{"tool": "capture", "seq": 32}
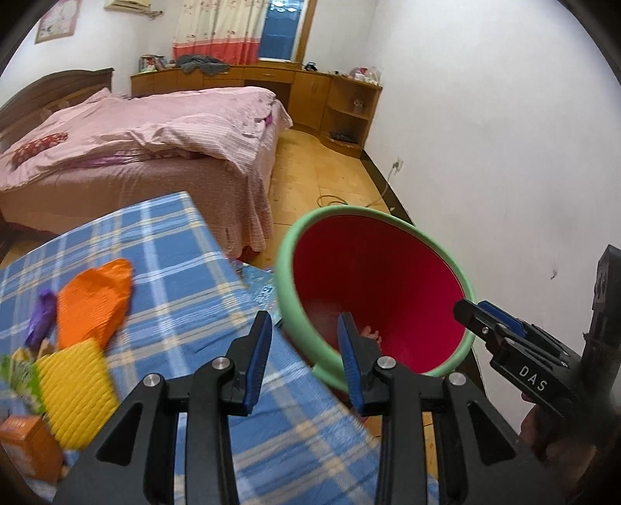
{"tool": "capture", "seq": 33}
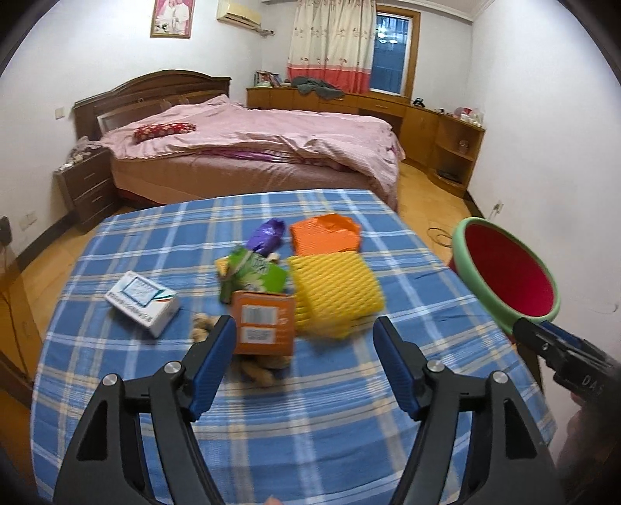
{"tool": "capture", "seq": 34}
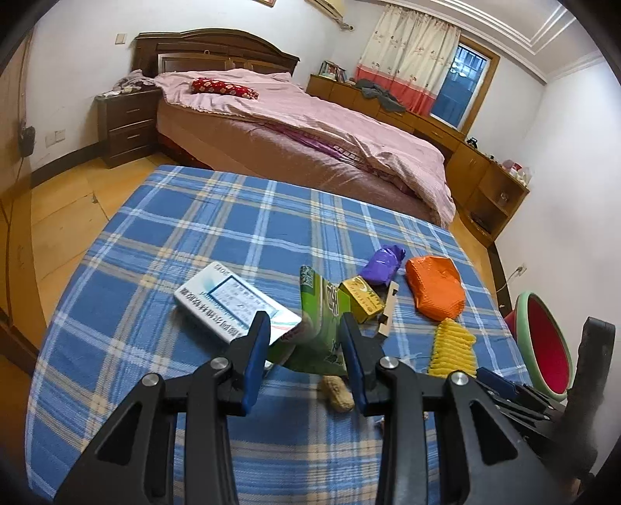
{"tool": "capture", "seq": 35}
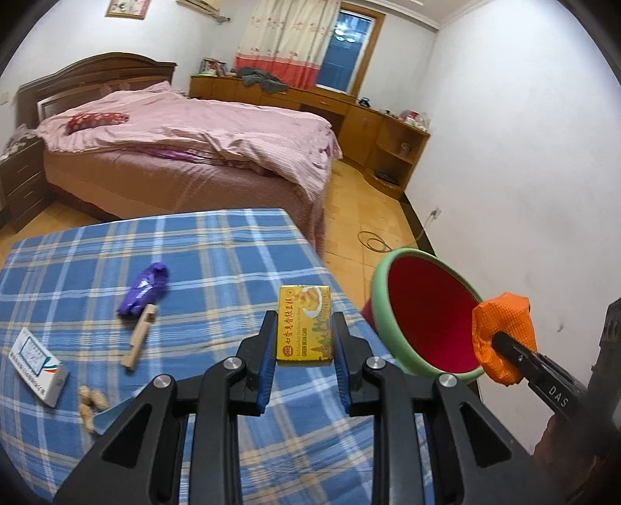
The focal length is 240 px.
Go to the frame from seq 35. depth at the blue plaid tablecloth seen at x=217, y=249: 31.4 cm
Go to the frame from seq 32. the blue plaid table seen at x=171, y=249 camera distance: 24.9 cm
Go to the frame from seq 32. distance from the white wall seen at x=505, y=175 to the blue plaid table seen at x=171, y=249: 101.8 cm
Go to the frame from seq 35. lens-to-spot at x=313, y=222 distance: 83.9 cm
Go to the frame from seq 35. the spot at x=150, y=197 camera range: 81.4 cm
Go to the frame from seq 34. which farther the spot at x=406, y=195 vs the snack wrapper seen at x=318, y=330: The spot at x=406, y=195
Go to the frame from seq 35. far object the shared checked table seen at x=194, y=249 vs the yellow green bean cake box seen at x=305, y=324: The shared checked table
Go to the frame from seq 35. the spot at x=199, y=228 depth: 33.7 cm
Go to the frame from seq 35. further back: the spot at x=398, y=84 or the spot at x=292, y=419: The spot at x=398, y=84
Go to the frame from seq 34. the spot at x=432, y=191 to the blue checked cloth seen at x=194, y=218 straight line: 77.0 cm
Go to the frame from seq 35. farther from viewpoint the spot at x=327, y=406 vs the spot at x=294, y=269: The spot at x=294, y=269
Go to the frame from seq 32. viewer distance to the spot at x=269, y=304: 48.1 cm
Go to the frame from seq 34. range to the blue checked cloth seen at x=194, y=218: 24.7 cm
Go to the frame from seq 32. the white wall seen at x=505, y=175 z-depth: 62.6 cm
